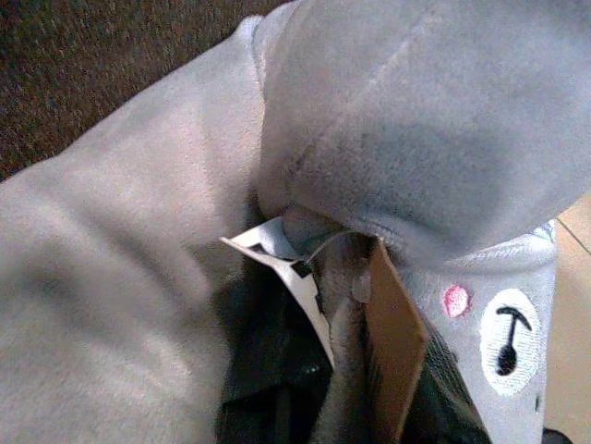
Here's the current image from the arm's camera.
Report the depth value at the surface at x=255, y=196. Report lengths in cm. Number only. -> 8.8
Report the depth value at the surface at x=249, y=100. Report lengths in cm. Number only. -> 9.4
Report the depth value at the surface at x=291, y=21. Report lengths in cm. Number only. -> 8.5
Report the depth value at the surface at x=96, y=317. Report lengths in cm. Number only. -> 7.6
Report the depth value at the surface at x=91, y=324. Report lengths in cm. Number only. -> 7.5
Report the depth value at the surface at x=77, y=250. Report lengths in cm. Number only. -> 7.9
